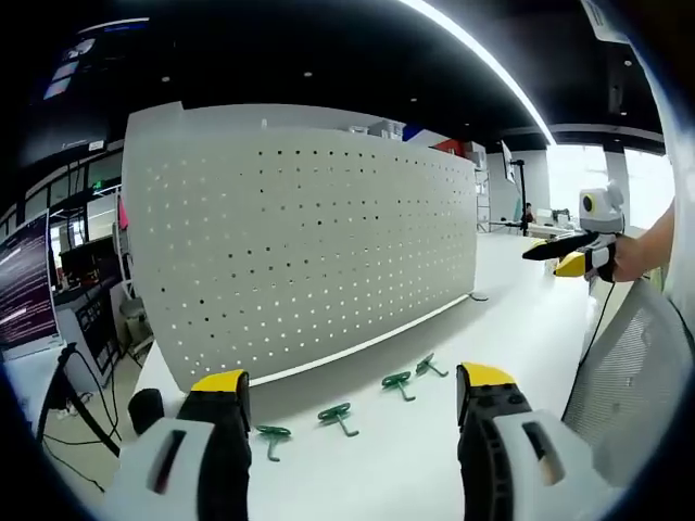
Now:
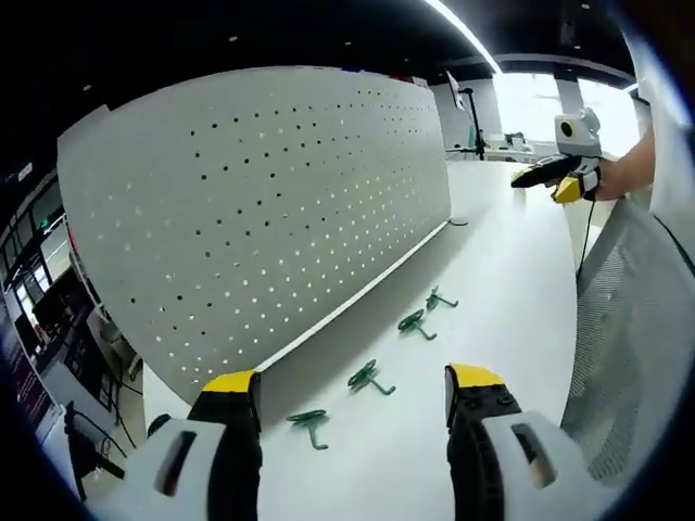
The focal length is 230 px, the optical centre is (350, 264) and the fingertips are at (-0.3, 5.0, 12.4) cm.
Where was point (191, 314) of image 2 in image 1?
[207, 317]
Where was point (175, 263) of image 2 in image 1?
[205, 273]
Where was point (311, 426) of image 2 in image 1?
[273, 440]
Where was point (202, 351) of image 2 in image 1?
[206, 349]
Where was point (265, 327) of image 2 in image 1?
[266, 349]
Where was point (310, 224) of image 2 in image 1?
[331, 272]
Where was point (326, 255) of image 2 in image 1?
[339, 303]
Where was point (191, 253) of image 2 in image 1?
[220, 270]
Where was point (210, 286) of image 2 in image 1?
[229, 300]
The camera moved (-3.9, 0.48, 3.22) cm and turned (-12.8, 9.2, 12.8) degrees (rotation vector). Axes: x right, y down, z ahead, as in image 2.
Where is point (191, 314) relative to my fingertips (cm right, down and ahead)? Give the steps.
In image 1: (207, 317)
Lens distortion: too large to triangulate
Depth ≈ 20.4 cm
Right of the camera ≈ -17.5 cm
Down from the camera ≈ 5.4 cm
From the fingertips = (right, down, depth) - fingertips = (-17.5, 5.4, 20.4) - (-0.3, 5.0, 12.4) = (-17.2, 0.4, 8.0) cm
Between the fingers? no
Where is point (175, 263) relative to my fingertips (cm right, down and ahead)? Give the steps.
In image 1: (205, 273)
Lens distortion: too large to triangulate
Depth ≈ 18.4 cm
Right of the camera ≈ -17.9 cm
Down from the camera ≈ -0.2 cm
From the fingertips = (right, down, depth) - fingertips = (-17.9, -0.2, 18.4) - (-0.3, 5.0, 12.4) = (-17.6, -5.2, 6.0) cm
Between the fingers? no
